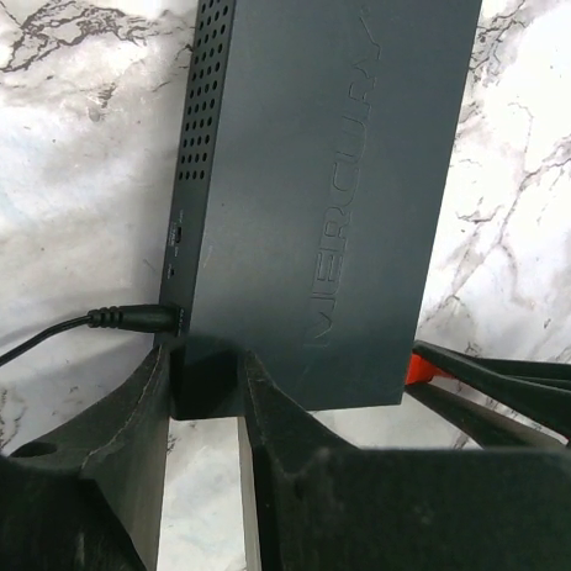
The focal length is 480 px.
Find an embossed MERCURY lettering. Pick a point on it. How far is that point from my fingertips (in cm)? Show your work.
Where the fingertips would meet: at (207, 362), depth ≈ 14.9 cm
Embossed MERCURY lettering: at (354, 117), depth ≈ 15.3 cm
Ahead = object depth - fingertip depth = 15.3 - 14.9 = 0.4 cm
Right of the fingertips ≈ 4.7 cm
Down from the fingertips ≈ -7.7 cm
Distance = √(ahead² + right² + down²) = √(0.4² + 4.7² + (-7.7)²) = 9.0 cm
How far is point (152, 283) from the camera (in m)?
0.159
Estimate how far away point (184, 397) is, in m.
0.144
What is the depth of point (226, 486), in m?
0.191
